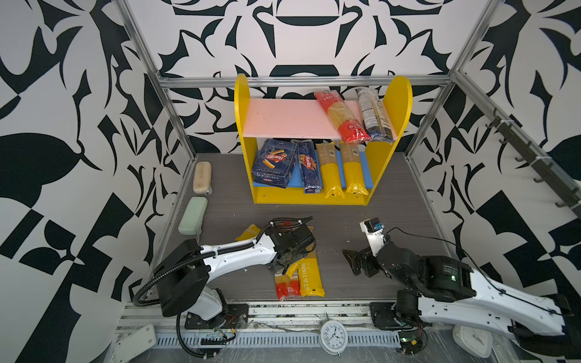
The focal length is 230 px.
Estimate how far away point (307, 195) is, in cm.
87.7
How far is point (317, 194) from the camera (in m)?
0.882
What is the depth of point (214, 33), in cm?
82.3
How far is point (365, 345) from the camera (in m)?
0.704
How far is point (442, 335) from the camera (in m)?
0.716
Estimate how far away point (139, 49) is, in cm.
83.8
